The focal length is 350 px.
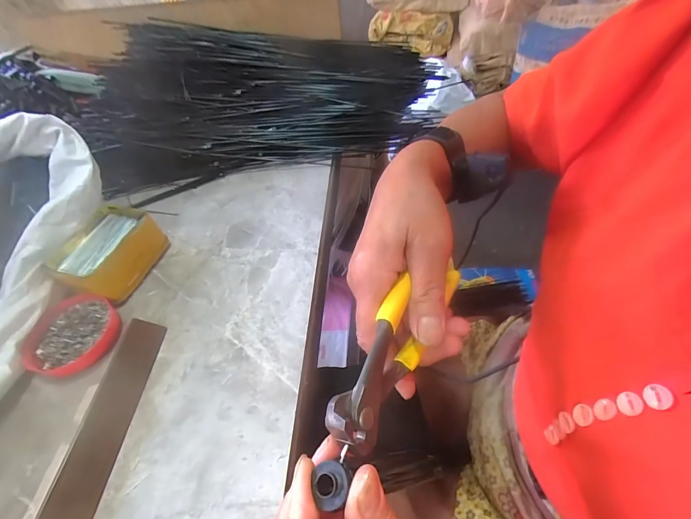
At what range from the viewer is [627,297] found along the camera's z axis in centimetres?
20.3

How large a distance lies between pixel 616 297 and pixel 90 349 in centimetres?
46.9

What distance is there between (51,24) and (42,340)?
742mm

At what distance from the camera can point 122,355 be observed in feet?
1.139

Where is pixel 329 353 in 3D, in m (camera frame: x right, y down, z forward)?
(-0.053, 0.311, 1.157)

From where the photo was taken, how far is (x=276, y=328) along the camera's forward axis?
376 mm

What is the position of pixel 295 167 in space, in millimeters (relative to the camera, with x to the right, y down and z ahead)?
(-79, -146, 549)

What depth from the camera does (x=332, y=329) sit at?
1.261m

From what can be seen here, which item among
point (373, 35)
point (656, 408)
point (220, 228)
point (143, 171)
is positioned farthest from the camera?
point (373, 35)

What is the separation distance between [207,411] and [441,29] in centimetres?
212.1

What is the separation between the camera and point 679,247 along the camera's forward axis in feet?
0.599

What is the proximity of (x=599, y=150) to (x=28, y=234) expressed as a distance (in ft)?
1.816

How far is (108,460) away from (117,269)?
0.201 m

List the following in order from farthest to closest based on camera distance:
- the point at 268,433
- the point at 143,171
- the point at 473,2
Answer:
the point at 473,2
the point at 143,171
the point at 268,433

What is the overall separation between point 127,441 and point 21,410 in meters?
0.131

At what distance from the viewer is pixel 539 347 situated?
28.1cm

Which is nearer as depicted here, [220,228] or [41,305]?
[41,305]

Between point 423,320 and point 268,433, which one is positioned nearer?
point 423,320

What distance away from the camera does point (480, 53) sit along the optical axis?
159.3 cm

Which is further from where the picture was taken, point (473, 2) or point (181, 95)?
point (473, 2)

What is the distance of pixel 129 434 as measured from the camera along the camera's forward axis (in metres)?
0.323

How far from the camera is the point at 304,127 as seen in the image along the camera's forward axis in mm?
569

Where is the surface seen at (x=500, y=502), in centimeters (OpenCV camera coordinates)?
(16.0, 25.2, 36.1)
